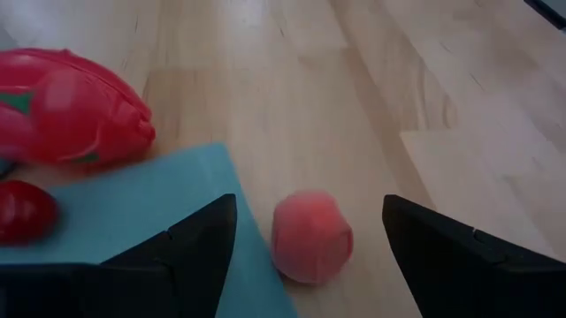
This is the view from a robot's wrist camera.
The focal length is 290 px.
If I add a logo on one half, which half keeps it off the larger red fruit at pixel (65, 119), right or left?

right

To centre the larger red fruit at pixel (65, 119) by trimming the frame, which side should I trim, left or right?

right

